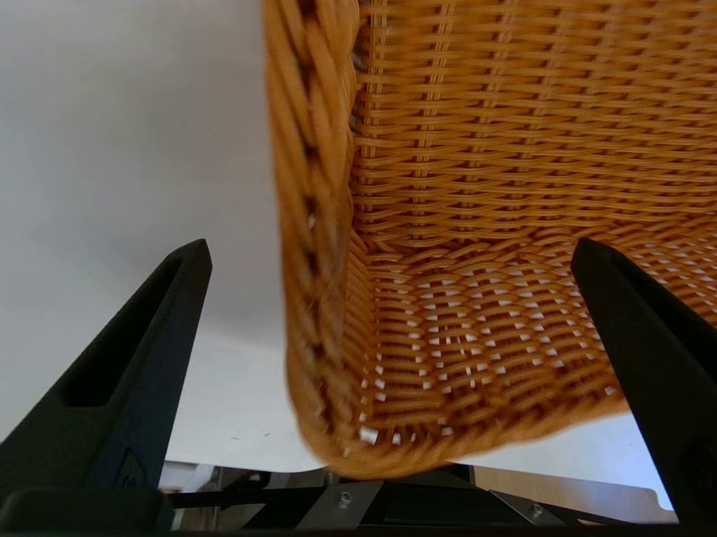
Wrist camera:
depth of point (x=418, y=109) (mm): 170
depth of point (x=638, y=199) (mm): 211
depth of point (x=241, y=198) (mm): 184
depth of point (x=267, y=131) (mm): 174
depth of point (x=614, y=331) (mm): 103
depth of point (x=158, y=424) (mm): 88
